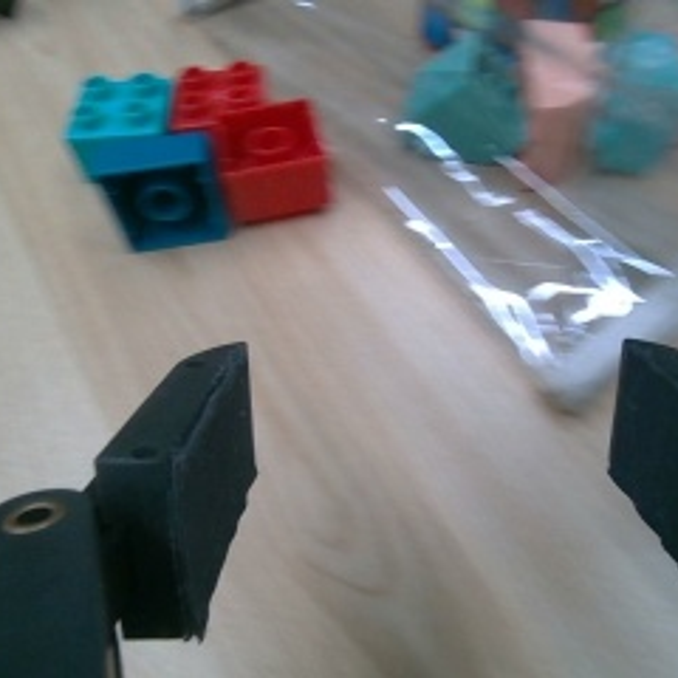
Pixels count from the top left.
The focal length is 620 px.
grip width for the blue brick at (x=153, y=170): 1.3 inches
the teal block at (x=120, y=111)-the blue brick at (x=153, y=170) closer to camera: the blue brick
